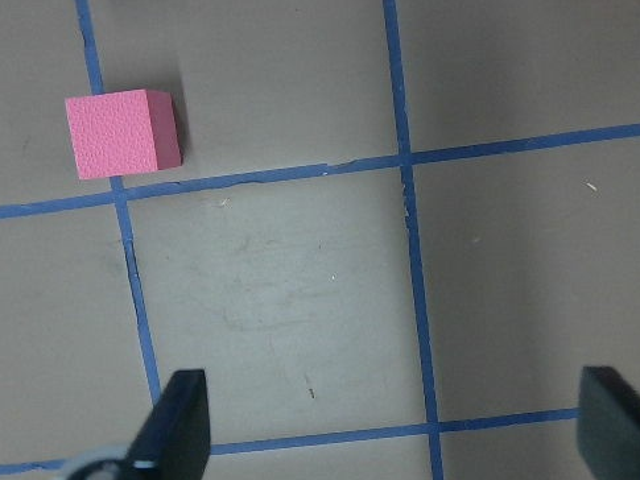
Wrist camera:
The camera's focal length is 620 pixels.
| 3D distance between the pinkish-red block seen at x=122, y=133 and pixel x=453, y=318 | 0.302 m |
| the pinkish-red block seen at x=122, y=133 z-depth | 0.450 m |
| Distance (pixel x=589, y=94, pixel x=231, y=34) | 0.287 m |
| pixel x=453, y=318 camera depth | 0.523 m |
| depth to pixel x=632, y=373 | 0.521 m |
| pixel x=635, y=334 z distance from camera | 0.514 m |
